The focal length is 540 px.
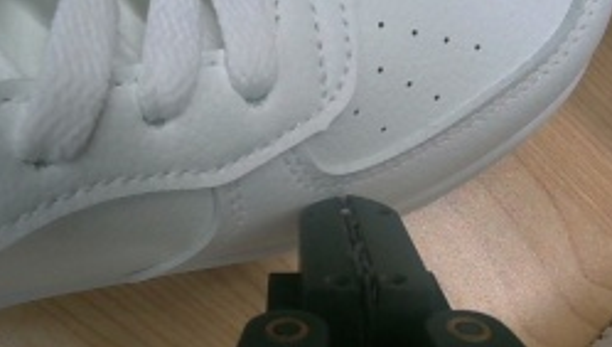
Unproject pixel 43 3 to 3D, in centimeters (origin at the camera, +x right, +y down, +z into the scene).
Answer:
(-3.7, -2.4, 7.5)

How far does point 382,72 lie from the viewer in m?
0.099

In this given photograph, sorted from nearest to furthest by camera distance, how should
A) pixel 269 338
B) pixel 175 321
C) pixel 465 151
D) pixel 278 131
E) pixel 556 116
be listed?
1. pixel 269 338
2. pixel 278 131
3. pixel 465 151
4. pixel 175 321
5. pixel 556 116

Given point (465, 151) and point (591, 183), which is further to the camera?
point (591, 183)

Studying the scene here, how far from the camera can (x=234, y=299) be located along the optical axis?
148 millimetres

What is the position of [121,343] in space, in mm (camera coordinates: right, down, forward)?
(-51, 47, 143)

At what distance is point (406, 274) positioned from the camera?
80 millimetres

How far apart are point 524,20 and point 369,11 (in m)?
0.034

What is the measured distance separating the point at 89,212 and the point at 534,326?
0.131 metres

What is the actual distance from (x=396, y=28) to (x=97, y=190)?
2.36 inches

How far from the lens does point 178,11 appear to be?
3.21 inches

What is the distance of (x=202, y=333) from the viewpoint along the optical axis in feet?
0.478

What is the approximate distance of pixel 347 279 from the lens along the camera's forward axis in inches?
3.07

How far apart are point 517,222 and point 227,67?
0.369 feet

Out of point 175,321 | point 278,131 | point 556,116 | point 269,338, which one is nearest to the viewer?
point 269,338

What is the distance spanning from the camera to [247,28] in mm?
85

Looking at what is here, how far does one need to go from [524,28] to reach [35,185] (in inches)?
3.67

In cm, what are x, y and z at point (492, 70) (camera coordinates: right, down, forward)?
(3.7, -2.0, 10.7)

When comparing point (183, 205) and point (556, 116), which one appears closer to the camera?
point (183, 205)

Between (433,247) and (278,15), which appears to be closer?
(278,15)

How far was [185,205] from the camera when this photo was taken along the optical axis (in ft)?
0.300

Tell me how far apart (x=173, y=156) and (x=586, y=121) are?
0.139 meters

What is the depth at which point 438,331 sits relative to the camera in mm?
69
